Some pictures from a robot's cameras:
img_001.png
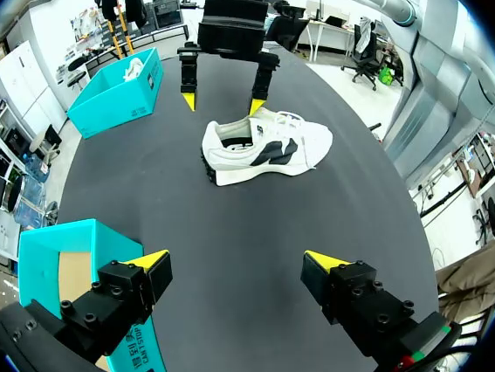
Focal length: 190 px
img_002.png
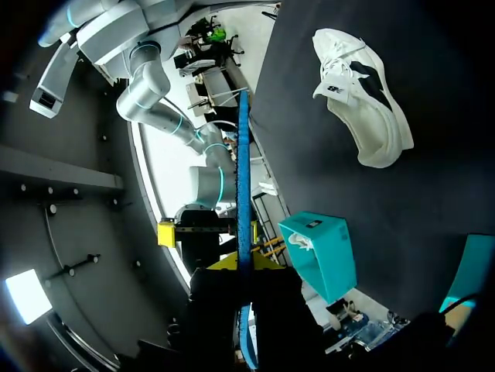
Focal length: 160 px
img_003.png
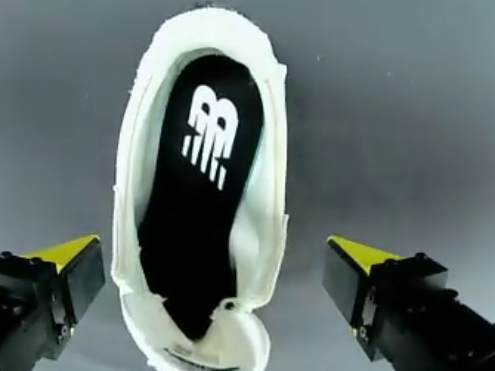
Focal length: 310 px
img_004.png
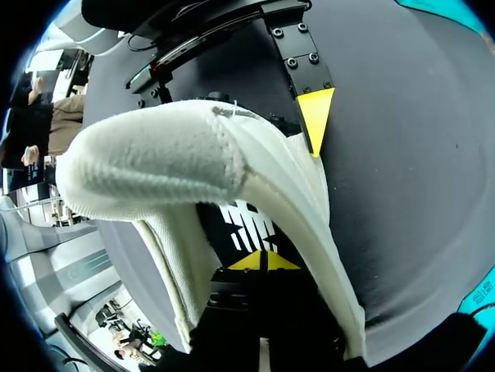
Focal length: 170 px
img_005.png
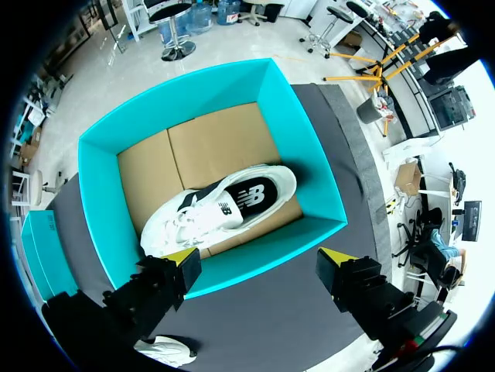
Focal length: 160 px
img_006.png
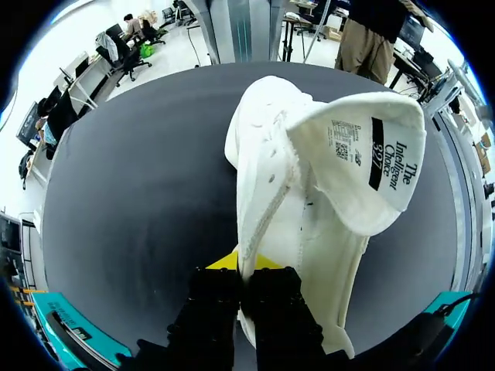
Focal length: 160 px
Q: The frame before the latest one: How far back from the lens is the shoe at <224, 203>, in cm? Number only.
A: 22.6
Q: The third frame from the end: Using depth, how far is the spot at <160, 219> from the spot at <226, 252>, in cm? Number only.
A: 5.2
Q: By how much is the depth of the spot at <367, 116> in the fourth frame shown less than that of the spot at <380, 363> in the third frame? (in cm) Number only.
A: 23.3
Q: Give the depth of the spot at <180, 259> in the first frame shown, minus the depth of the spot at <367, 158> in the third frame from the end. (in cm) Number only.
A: 19.3
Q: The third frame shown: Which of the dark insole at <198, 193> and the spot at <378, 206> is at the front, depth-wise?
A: dark insole at <198, 193>
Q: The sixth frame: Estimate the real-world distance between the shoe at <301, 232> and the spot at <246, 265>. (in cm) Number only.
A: 10.0
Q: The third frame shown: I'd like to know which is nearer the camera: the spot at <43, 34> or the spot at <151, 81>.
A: spot at <151, 81>
